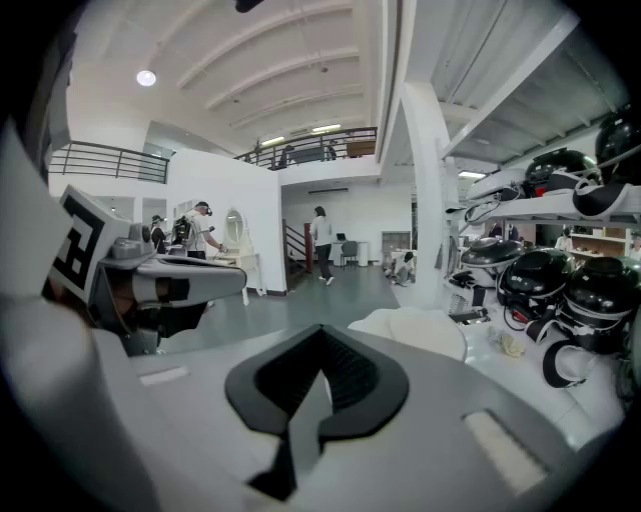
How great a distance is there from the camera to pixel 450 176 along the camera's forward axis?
78.5cm

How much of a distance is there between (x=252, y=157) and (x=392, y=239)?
16.123ft

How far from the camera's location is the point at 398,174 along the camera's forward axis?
10.903 feet

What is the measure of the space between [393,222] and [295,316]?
148.80 inches

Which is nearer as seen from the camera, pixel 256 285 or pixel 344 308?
pixel 344 308

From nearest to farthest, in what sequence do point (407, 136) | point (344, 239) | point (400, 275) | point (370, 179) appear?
point (407, 136) → point (400, 275) → point (370, 179) → point (344, 239)

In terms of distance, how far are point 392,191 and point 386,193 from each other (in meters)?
0.19

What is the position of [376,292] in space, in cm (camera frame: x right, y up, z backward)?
(90.6, -70.4, -252.1)

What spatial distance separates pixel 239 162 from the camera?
7.300ft

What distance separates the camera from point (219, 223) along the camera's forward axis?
2.49 metres

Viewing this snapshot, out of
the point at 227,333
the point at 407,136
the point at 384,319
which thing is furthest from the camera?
the point at 407,136

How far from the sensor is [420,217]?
1070 mm

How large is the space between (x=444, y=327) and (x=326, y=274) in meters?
2.55

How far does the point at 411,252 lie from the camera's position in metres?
3.14

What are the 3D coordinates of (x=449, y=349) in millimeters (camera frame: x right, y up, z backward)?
(624, -487, -550)

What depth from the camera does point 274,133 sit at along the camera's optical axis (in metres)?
5.18

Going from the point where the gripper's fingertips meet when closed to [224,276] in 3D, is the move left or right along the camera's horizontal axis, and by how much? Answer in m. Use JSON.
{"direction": "left", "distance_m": 0.086}

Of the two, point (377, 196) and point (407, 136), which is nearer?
point (407, 136)

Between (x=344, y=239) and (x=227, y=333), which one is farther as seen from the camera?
(x=344, y=239)

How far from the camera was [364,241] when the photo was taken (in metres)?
4.24

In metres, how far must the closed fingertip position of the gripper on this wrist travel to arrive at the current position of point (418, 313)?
1.11

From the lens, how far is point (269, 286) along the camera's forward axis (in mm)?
2463

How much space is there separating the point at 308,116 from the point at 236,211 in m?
5.14

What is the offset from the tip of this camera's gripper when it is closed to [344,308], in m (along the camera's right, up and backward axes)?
(0.287, -0.738, -1.936)

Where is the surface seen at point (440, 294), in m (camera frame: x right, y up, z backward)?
(0.819, -0.299, -0.898)

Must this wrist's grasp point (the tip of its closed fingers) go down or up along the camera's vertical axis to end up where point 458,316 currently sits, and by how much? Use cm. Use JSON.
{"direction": "down", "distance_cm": 47.2}

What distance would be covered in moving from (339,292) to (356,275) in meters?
1.08
